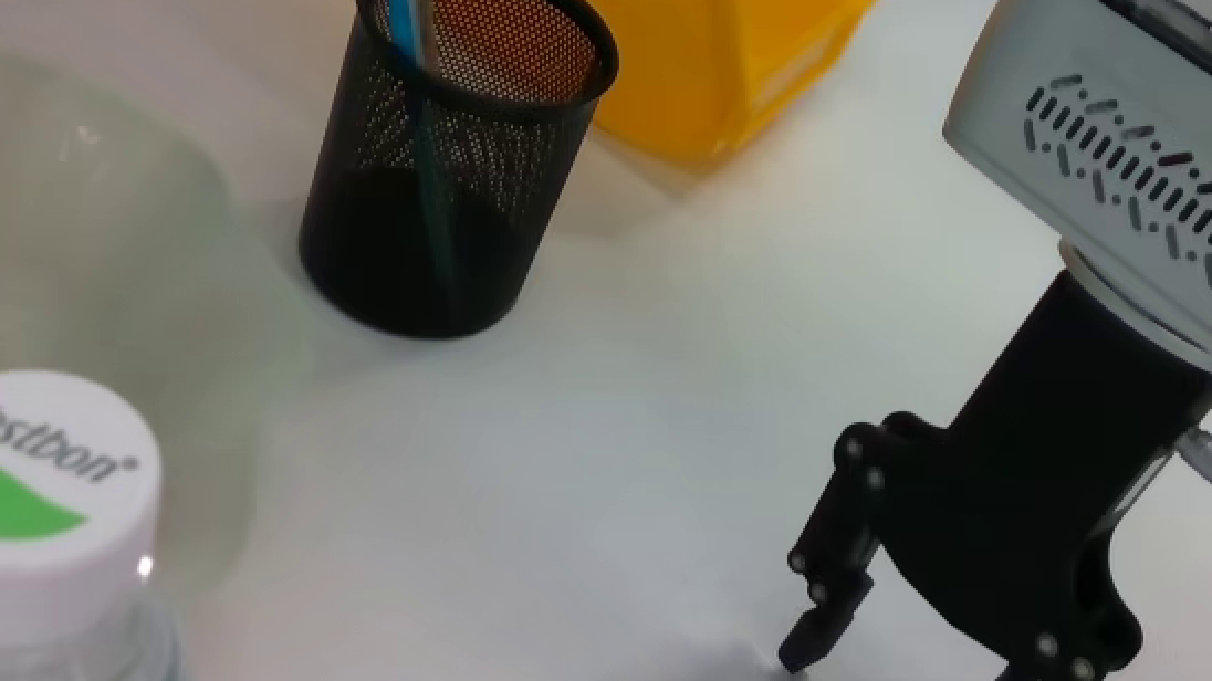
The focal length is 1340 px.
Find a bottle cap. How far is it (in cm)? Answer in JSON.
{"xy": [51, 476], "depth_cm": 18.9}
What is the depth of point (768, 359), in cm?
50.0
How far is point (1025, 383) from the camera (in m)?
0.285
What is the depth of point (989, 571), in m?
0.302
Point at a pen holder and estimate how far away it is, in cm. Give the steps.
Location: (450, 144)
Edges: (335, 95), (557, 193)
Size in pixels = sqrt((557 - 335)**2 + (193 - 95)**2) = 243 px
Physical size ~ 7.5 cm
Depth = focal length * physical size / size in pixels = 1340 * 7.5 / 243 = 41.4 cm
